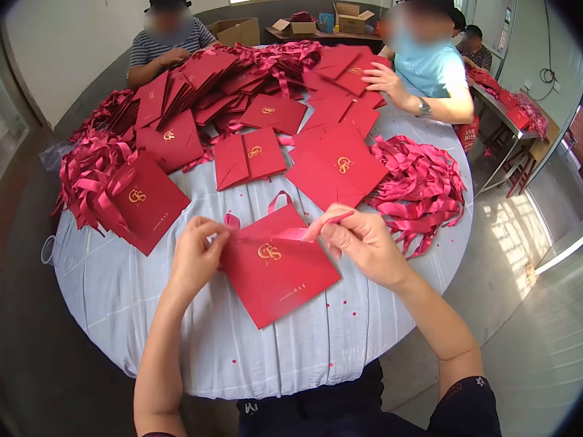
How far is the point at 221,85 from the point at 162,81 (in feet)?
0.572

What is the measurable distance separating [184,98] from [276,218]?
0.382 meters

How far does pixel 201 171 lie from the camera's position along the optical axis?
1.478 ft

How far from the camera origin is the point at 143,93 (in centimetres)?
47.7

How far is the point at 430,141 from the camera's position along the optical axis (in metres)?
0.493

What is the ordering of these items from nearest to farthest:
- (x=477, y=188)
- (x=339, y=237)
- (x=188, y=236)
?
(x=339, y=237)
(x=188, y=236)
(x=477, y=188)

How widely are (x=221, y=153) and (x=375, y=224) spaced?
14.67 inches

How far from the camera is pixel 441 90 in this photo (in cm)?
57.1

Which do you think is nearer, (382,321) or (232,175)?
(382,321)

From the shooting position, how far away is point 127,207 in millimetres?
321

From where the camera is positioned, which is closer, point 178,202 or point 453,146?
point 178,202

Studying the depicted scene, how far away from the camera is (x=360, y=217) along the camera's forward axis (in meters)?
0.219

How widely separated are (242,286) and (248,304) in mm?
27

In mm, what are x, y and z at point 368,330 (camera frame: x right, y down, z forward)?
(112, 160, 281)

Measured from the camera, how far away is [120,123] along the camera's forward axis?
50.8 cm

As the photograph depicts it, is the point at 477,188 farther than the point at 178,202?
Yes

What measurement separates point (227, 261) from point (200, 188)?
0.189 metres

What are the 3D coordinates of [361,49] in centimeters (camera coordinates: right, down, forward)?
(20.0, -47.0, 47.0)

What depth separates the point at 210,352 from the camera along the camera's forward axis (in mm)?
267

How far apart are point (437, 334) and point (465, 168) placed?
0.438m

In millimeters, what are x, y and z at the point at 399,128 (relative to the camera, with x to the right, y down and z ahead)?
(286, -239, 511)

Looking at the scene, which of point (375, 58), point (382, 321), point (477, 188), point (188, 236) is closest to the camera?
point (188, 236)

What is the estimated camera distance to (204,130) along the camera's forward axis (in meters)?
0.521
